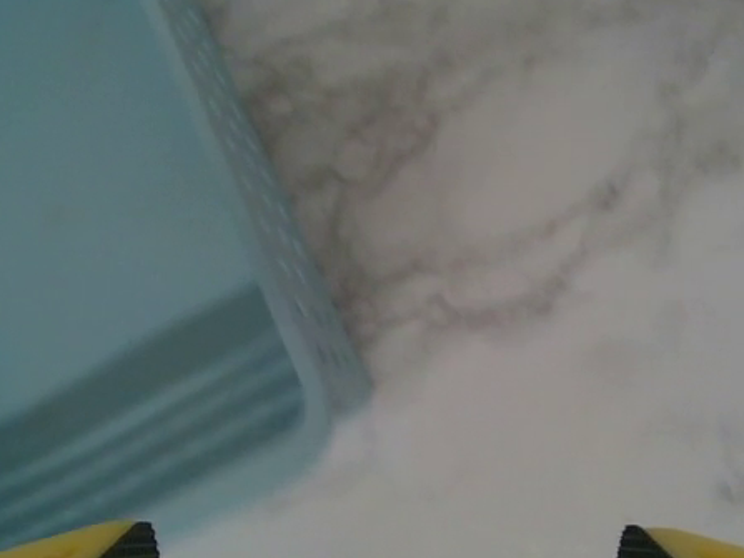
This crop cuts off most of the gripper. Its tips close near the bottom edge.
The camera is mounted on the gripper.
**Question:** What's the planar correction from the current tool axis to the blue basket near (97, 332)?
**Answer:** Left 119mm; down 55mm

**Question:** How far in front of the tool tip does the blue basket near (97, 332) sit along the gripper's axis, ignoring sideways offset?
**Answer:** 166mm

